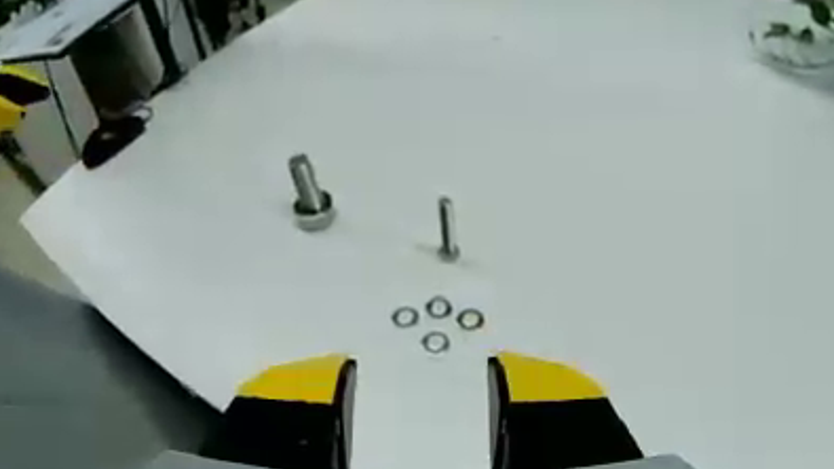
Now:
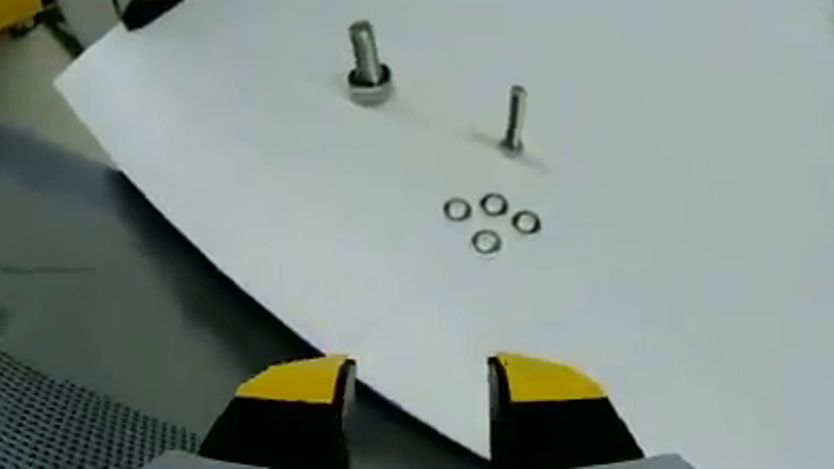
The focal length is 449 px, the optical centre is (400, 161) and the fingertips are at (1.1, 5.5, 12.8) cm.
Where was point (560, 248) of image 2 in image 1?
[505, 337]
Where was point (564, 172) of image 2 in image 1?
[502, 268]
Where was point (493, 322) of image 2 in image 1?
[450, 412]
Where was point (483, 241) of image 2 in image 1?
[433, 342]
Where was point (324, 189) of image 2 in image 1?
[281, 311]
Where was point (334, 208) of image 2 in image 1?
[292, 328]
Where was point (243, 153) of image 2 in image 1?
[204, 283]
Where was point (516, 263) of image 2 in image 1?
[465, 357]
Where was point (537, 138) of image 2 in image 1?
[469, 243]
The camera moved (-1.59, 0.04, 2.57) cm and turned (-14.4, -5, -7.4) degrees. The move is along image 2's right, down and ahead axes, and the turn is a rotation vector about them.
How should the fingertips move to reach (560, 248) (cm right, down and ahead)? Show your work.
Match in image 1: (505, 337)
Lens distortion: too large to triangulate
Depth ≈ 26.9 cm
Right of the camera ≈ 10.2 cm
Down from the camera ≈ 5.5 cm
From the fingertips = (right, down, depth) − fingertips = (10.2, 5.5, 26.9) − (1.1, 5.5, 12.8) = (9.1, 0.0, 14.1) cm
Between the fingers? no
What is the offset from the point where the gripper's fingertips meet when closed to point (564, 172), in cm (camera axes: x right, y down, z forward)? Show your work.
Match in image 1: (502, 268)
Lens distortion: too large to triangulate
Depth ≈ 30.3 cm
Right of the camera ≈ 11.6 cm
Down from the camera ≈ 0.8 cm
From the fingertips = (right, down, depth) − fingertips = (11.6, 0.8, 30.3) − (1.1, 5.5, 12.8) = (10.5, -4.7, 17.5) cm
Between the fingers? no
